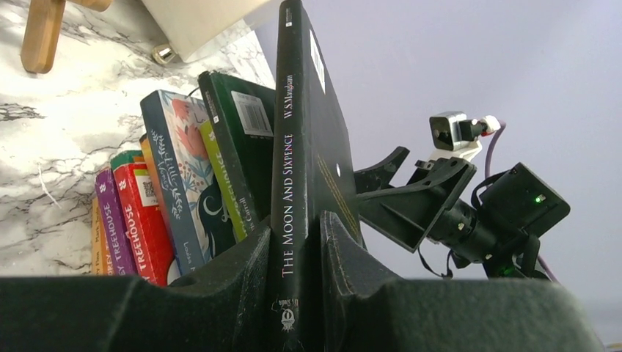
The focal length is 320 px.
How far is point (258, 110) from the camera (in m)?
0.225
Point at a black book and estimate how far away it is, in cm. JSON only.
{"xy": [314, 188], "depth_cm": 13.4}
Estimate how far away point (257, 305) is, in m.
0.079
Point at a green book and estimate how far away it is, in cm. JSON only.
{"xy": [236, 132], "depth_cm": 19.3}
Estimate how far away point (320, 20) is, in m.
0.784
